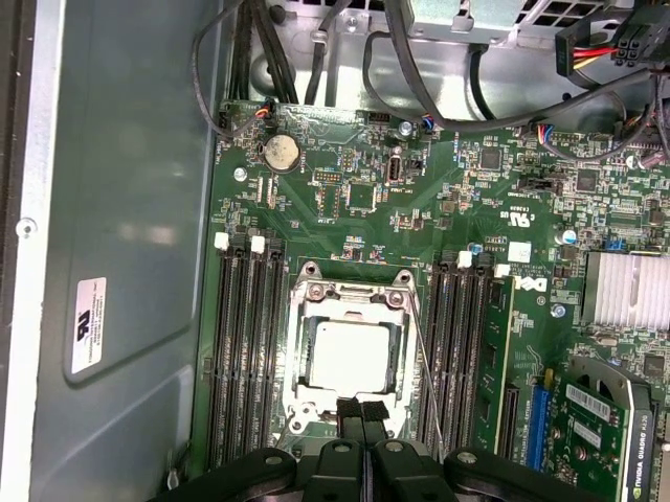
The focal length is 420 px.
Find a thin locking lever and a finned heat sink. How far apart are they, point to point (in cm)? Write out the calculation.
Thin locking lever: at (424, 357), depth ≈ 24.3 cm
Finned heat sink: at (627, 288), depth ≈ 23.5 cm
Gap across the image ≈ 12.2 cm
Depth gap = 24.3 - 23.5 = 0.8 cm
Straight-line distance = √(gap across the image² + depth gap²) = √(12.2² + 0.8²) = 12.2 cm
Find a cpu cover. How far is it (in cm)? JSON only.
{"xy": [345, 296], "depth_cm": 23.9}
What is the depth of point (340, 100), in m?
0.258
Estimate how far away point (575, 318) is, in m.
0.245
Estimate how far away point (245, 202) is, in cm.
24.5
